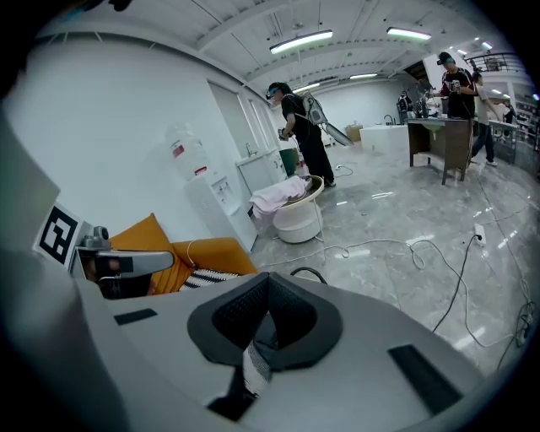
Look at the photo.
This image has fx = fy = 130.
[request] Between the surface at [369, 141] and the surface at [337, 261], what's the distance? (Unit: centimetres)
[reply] ~346.9 centimetres.
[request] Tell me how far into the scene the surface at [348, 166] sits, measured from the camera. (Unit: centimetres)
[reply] ~225.4 centimetres.
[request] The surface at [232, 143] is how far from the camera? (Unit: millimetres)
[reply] ~1810 millimetres.
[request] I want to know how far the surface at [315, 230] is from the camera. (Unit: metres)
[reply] ~0.999 metres.
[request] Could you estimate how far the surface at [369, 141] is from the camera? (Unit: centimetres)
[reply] ~254.6 centimetres.
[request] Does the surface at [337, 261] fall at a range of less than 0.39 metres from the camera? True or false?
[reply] False.
